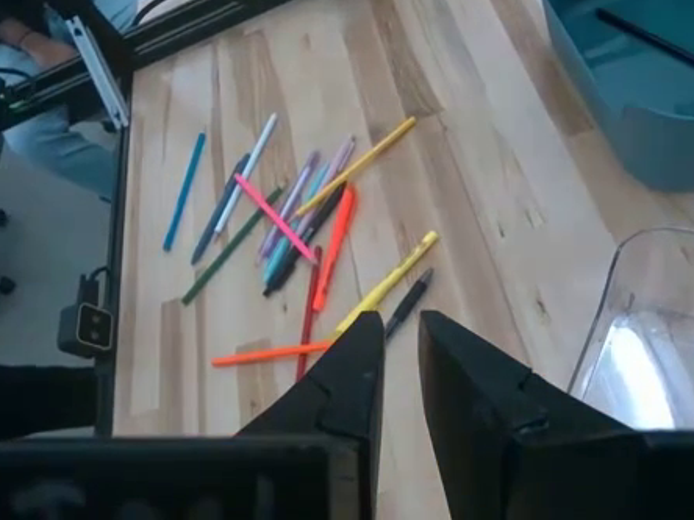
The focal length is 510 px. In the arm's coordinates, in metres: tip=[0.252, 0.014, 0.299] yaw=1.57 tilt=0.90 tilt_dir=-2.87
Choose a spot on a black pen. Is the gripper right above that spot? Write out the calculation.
Black pen: pixel (288, 264)
Spot straight below the gripper: (499, 462)
Offset right in the picture ≈ -0.181 m
Offset up in the picture ≈ 0.187 m
Picture right, in the arm's axes = (cos(yaw), sin(yaw)) = (cos(1.57), sin(1.57)) = (0.001, 1.000)
Picture up, in the arm's axes = (-sin(yaw), cos(yaw)) = (-1.000, 0.001)
Move = offset right · picture right + offset up · picture up = -0.181 · (0.001, 1.000) + 0.187 · (-1.000, 0.001) = (-0.187, -0.181) m
Goal = tip + move = (0.252, 0.014) + (-0.187, -0.181) = (0.065, -0.167) m
Distance to move = √((-0.187)² + (-0.181)²) = 0.260 m
Lined up (within 0.02 m)? 0.260 ≥ 0.02, so no
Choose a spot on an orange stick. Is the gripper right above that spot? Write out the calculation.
Orange stick: pixel (346, 206)
Spot straight below the gripper: (499, 462)
Offset right in the picture ≈ -0.119 m
Offset up in the picture ≈ 0.241 m
Picture right, in the arm's axes = (cos(yaw), sin(yaw)) = (cos(1.57), sin(1.57)) = (0.001, 1.000)
Picture up, in the arm's axes = (-sin(yaw), cos(yaw)) = (-1.000, 0.001)
Move = offset right · picture right + offset up · picture up = -0.119 · (0.001, 1.000) + 0.241 · (-1.000, 0.001) = (-0.241, -0.119) m
Goal = tip + move = (0.252, 0.014) + (-0.241, -0.119) = (0.011, -0.105) m
Distance to move = √((-0.241)² + (-0.119)²) = 0.269 m
Lined up (within 0.02 m)? 0.269 ≥ 0.02, so no
